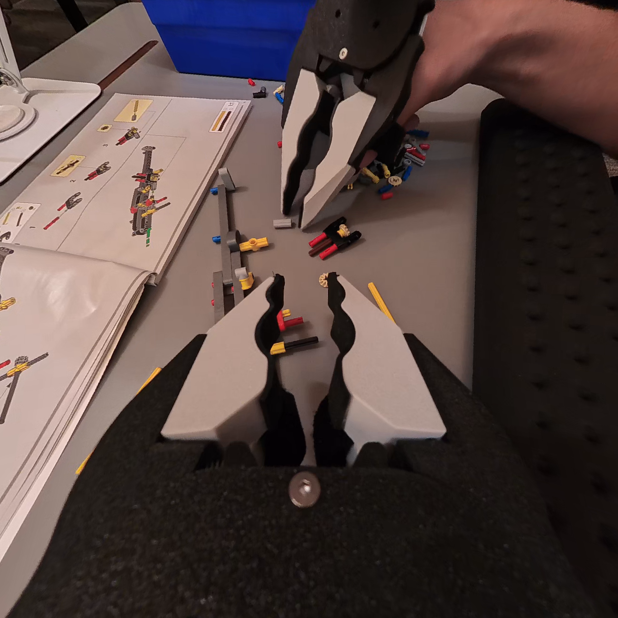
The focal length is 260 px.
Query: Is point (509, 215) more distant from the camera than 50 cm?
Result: No.
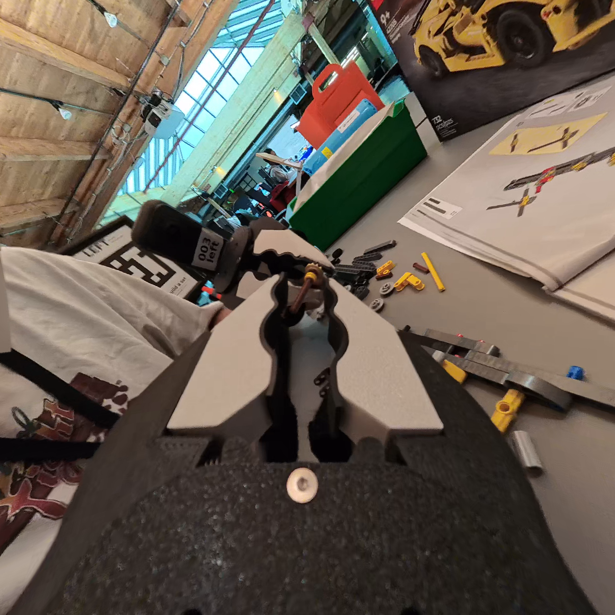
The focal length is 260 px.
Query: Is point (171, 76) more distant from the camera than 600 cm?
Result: No.
